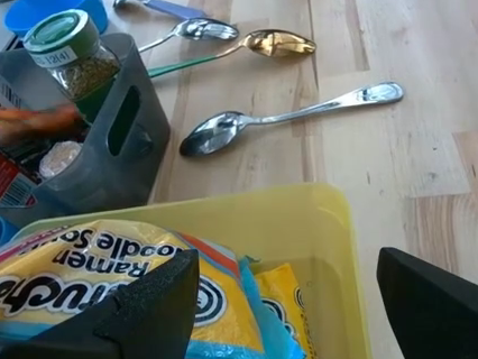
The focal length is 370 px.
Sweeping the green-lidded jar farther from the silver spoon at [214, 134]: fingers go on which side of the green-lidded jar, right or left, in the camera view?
right
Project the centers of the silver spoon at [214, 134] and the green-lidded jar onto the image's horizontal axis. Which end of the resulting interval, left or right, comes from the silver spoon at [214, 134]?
right
